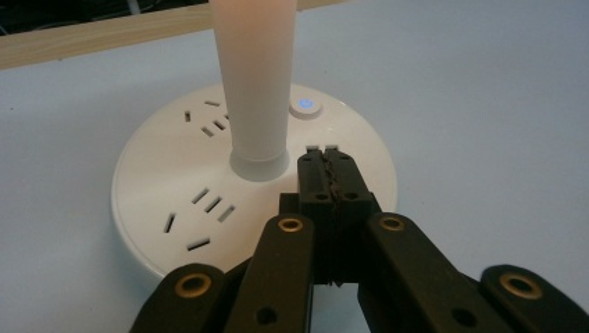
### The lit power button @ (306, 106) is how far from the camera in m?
That's 0.145 meters.

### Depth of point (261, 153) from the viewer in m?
Approximately 0.109 meters.

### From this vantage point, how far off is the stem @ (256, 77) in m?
Its depth is about 0.083 meters.

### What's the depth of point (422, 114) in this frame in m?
Point (422, 114) sits about 0.197 meters away.

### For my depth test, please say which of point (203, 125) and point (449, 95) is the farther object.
Point (449, 95), I'd say.

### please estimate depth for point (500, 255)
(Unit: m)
Close to 0.136 meters.

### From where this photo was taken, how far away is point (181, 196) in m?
Roughly 0.111 meters.

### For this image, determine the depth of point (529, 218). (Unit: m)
Roughly 0.150 meters.

